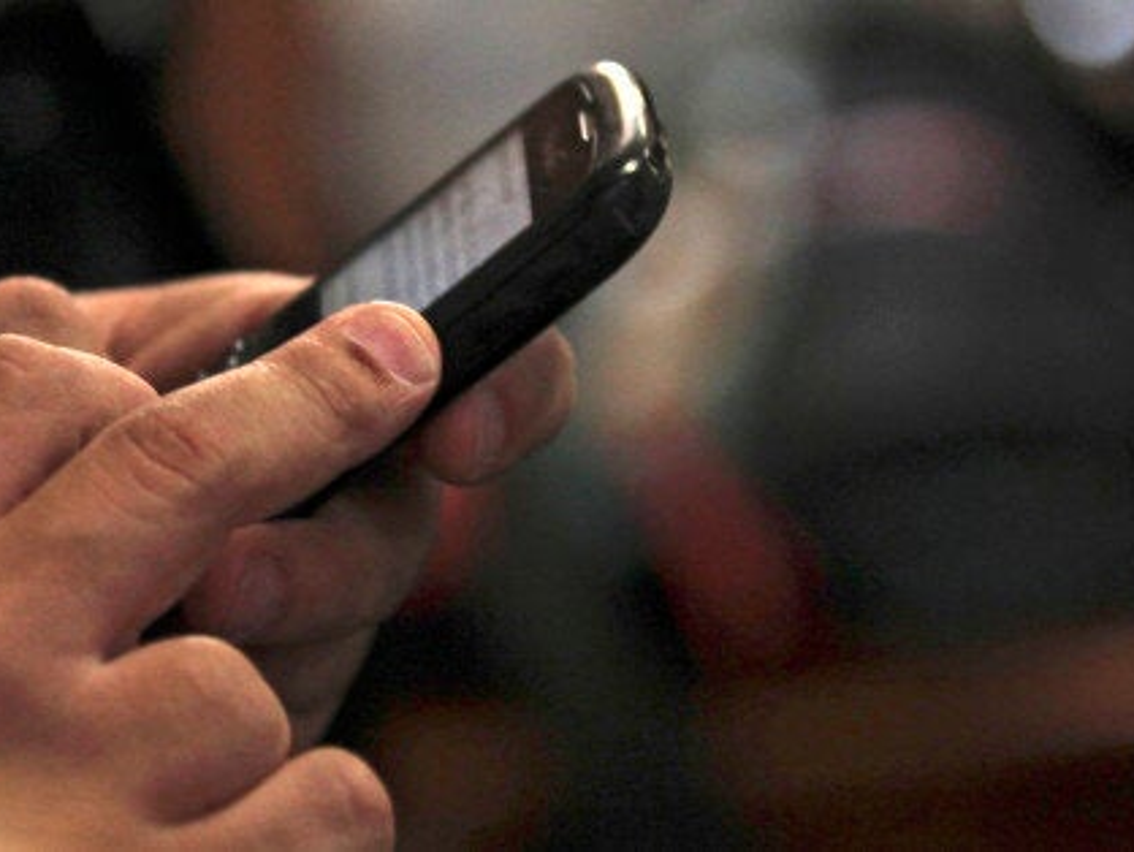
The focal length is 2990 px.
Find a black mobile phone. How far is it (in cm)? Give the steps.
Position in the image: (505, 231)
Edge pixels: (223, 367), (657, 123)
Size in pixels = sqrt((657 - 223)**2 + (367 - 123)**2) = 498 px
Physical size ~ 8.8 cm
Distance = focal length * physical size / size in pixels = 2990 * 8.8 / 498 = 52.8 cm
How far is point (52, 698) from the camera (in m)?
0.446
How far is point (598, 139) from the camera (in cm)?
53.2
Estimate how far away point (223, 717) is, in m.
0.462
